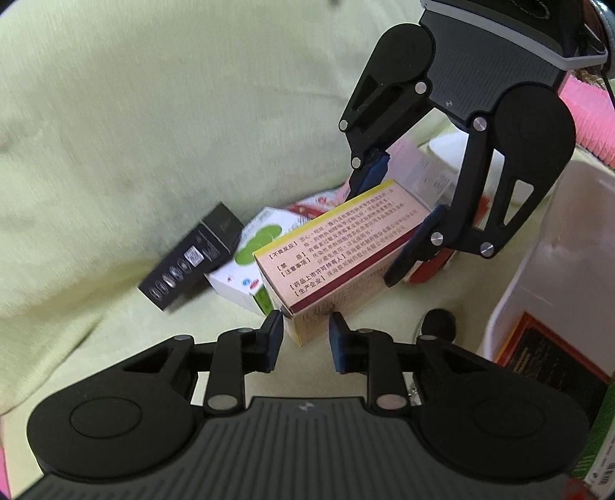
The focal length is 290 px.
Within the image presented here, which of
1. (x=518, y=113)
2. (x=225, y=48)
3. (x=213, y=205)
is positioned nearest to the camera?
(x=518, y=113)

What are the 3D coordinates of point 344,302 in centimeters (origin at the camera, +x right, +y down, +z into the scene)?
(2.1, 2.9, 16.0)

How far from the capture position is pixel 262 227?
33.3 cm

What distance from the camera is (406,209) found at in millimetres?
166

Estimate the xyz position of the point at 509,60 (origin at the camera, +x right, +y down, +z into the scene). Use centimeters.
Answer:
(9.3, -8.8, 8.6)

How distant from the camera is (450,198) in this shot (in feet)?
0.722

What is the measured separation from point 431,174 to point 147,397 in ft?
0.838

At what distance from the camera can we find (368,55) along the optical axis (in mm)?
311

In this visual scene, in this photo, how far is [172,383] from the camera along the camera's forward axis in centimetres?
6.8

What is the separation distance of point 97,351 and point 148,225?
0.208m

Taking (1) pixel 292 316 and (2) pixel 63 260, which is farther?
(2) pixel 63 260

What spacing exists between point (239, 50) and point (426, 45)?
21.2cm

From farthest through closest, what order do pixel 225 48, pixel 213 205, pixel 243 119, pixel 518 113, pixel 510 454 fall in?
pixel 213 205
pixel 243 119
pixel 225 48
pixel 518 113
pixel 510 454

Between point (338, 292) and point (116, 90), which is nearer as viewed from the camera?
point (338, 292)

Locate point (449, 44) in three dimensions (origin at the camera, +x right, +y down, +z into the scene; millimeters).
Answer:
(75, -109, 109)

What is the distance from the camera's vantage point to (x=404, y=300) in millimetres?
271

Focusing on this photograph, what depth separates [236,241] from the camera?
0.322 metres

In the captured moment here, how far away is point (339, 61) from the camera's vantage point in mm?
302

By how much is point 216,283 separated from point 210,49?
25.3 centimetres

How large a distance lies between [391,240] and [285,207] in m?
0.251

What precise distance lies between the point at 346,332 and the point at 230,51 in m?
0.291

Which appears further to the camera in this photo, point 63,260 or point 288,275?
point 63,260

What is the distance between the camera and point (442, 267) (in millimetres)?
274
